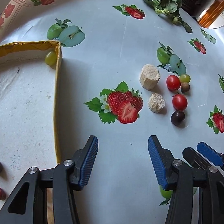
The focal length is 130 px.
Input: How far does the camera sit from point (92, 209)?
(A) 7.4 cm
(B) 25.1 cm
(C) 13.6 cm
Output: C
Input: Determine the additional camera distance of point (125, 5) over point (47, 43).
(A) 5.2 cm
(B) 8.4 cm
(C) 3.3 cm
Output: B
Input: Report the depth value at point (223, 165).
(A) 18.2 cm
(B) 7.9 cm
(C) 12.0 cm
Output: C
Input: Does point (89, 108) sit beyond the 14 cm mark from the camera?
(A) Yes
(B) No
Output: A
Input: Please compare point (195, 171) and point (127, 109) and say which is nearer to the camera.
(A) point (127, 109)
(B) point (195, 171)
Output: B
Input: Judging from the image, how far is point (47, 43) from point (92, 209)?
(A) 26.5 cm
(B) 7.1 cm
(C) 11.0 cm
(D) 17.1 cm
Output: A
